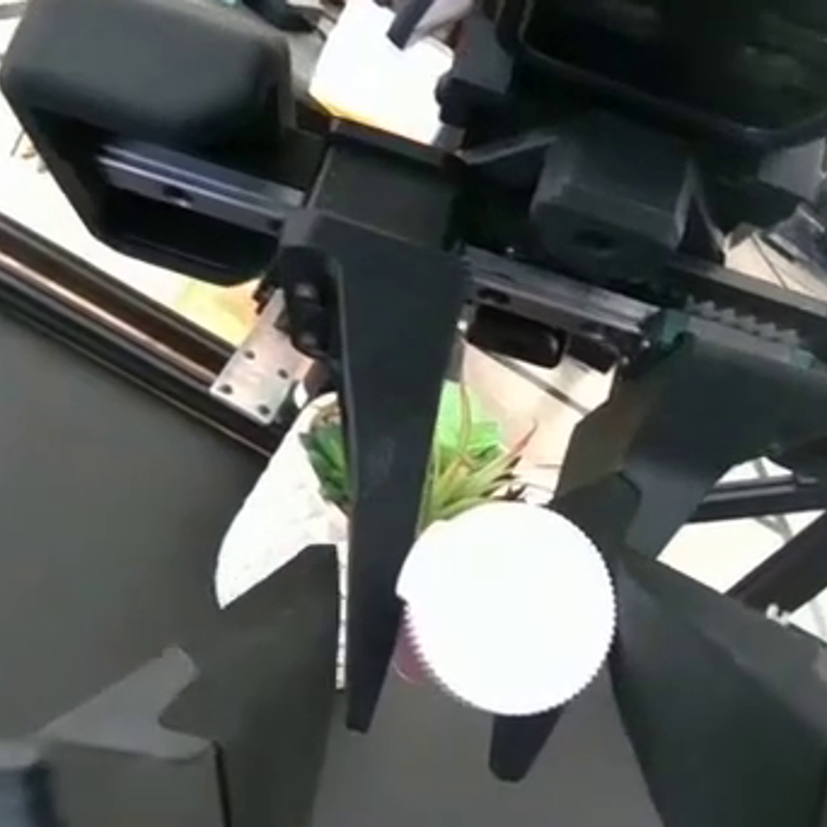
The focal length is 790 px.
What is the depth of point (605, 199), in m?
0.11
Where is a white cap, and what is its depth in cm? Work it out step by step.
Location: (504, 576)
Endpoints: (484, 505), (536, 711)
Size in the image = √((536 - 484)² + (711 - 505)²) = 212 px
Physical size ≈ 2.6 cm
Depth = focal length · physical size / size in the image = 790 · 2.6 / 212 = 9.7 cm
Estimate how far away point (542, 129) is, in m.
0.12
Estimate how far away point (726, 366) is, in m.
0.11
